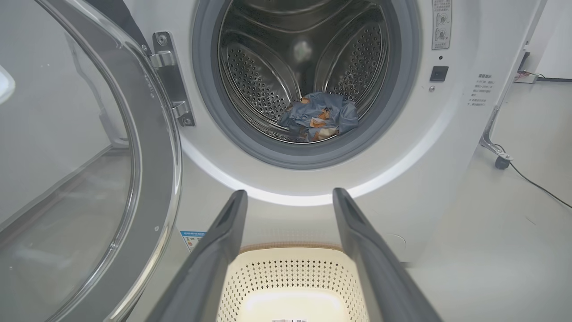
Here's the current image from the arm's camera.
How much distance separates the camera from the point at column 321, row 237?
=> 482 mm
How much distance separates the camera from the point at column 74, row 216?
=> 194 mm
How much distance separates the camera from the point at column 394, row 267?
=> 66 mm
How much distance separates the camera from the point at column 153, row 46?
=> 303 mm
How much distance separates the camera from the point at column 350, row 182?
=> 416 mm
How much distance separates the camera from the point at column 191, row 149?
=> 395 mm
